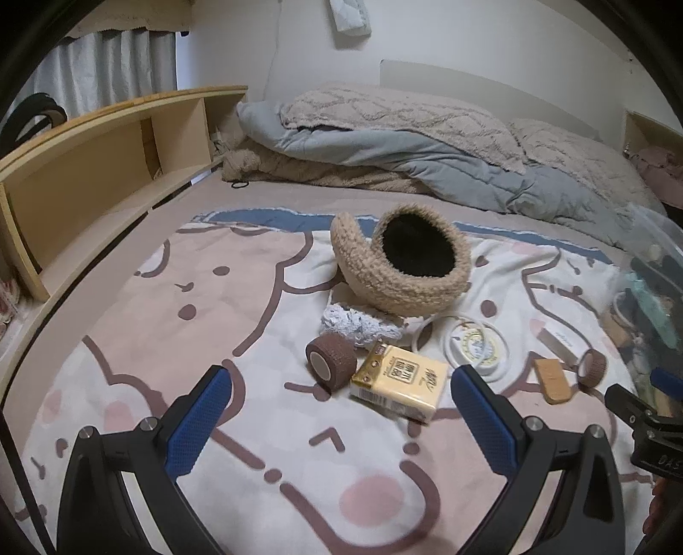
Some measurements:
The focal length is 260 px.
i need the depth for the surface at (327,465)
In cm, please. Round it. The depth is 17 centimeters.
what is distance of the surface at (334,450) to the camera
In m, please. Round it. The camera is 0.18 meters from the surface at (334,450).
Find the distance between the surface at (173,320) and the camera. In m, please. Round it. It's 0.26 meters away.
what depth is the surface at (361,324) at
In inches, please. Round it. Depth: 9 inches.
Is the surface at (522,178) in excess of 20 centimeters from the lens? Yes
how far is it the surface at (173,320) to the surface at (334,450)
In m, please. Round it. Roughly 0.22 meters.
